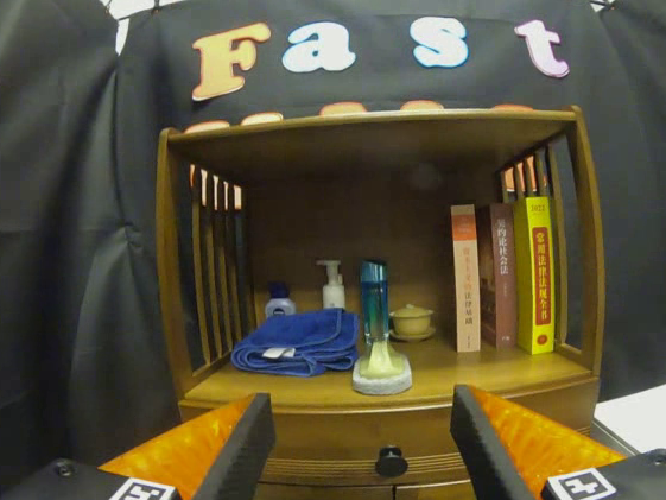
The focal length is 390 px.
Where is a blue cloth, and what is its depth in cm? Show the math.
Position in the image: (319, 333)
Opposite edges: (232, 353), (356, 338)
Span in the image = √((356 - 232)² + (353 - 338)²) = 125 px
Physical span ≈ 21.8 cm
Distance = focal length · physical span / span in the image = 390 · 21.8 / 125 = 68.0 cm
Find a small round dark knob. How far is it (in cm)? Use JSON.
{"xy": [393, 463], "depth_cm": 42.6}
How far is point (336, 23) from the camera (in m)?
1.359
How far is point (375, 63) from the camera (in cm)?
132.1
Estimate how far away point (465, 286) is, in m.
0.689
